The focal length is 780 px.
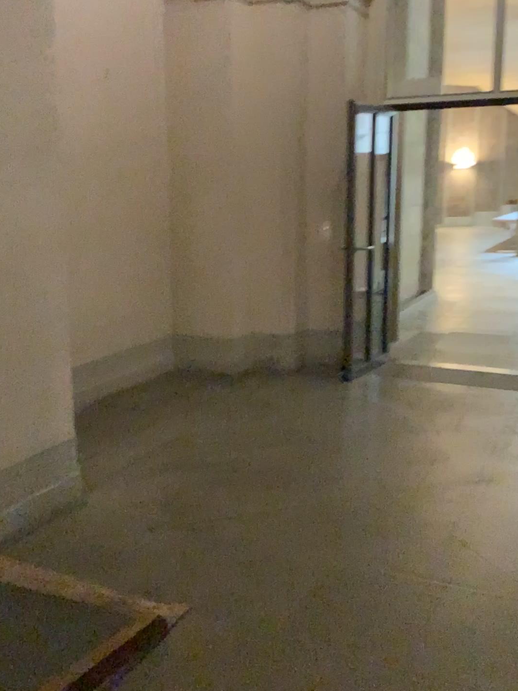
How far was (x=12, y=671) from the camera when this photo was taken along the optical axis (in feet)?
7.72

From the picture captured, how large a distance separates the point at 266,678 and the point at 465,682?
2.02 feet

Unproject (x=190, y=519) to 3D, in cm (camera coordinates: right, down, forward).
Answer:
(-32, 80, 358)

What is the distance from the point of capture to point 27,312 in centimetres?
334

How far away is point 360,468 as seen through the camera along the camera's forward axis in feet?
13.8

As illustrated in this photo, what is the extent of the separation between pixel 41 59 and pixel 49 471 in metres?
1.83

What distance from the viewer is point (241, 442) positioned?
4.59 m

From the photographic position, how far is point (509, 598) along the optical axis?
9.57 feet

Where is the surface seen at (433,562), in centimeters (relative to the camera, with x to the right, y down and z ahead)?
(71, 88, 319)

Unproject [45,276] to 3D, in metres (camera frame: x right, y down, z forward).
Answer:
(-0.95, -0.31, 3.40)

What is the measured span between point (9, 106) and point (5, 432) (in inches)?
53.5

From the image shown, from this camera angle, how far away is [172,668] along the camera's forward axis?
2478 mm

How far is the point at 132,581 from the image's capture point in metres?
3.02

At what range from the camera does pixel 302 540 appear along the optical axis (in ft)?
11.1

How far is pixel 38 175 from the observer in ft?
10.9

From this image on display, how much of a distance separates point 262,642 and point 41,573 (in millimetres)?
919
